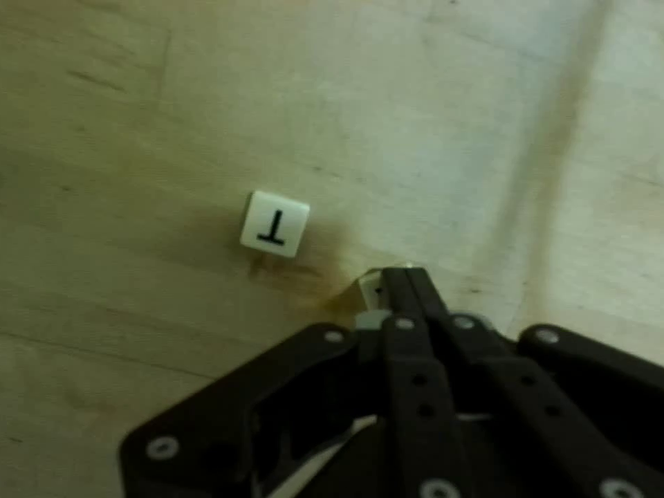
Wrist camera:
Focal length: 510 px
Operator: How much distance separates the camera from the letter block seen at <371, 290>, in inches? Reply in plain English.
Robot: The depth is 6.9 inches.
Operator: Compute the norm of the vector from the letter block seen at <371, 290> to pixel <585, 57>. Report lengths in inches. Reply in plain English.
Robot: Estimated: 3.8 inches.
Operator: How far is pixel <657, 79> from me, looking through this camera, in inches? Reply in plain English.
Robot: Depth: 6.1 inches.
